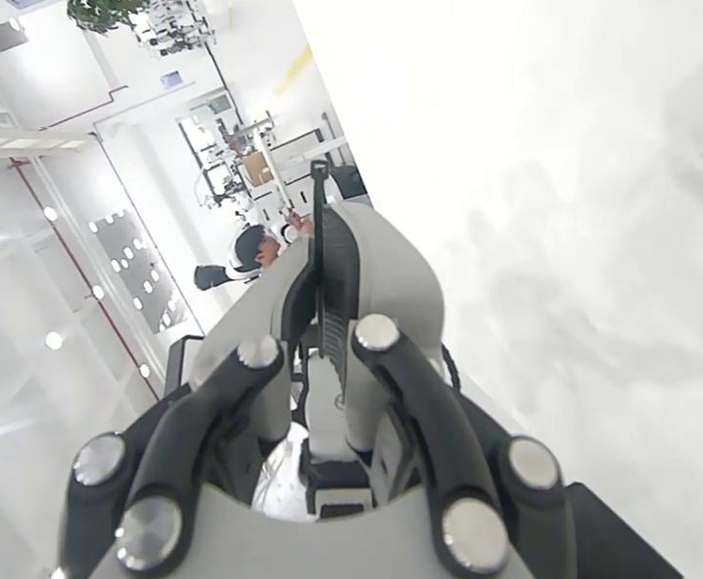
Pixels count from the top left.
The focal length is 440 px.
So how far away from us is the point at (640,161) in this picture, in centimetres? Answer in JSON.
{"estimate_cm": 17.3}
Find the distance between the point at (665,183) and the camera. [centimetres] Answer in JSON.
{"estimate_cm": 16.9}
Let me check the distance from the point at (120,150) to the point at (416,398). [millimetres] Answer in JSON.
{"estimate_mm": 6730}
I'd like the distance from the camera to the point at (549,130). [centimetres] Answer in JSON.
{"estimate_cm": 20.9}
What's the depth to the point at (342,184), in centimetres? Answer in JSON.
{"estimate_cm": 312.2}
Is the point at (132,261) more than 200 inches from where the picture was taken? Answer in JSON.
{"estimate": true}
